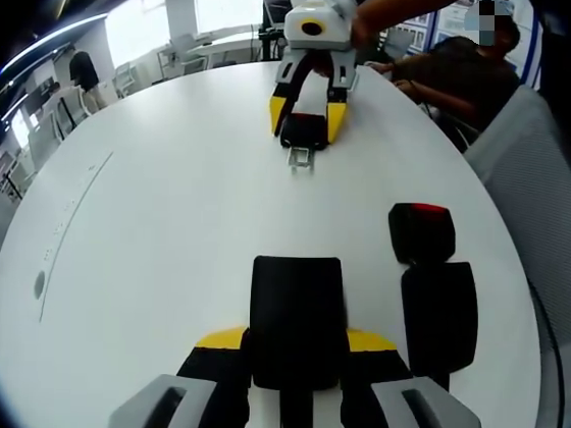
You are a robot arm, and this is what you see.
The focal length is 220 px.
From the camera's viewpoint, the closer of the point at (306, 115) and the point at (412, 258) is the point at (412, 258).
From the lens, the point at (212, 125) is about 274 mm away.
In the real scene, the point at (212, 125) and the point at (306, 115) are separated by 135 mm, point to point.
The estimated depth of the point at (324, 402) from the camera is 89 mm.
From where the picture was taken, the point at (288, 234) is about 161 mm away.
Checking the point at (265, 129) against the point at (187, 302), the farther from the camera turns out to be the point at (265, 129).
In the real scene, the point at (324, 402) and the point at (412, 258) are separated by 111 mm, point to point.
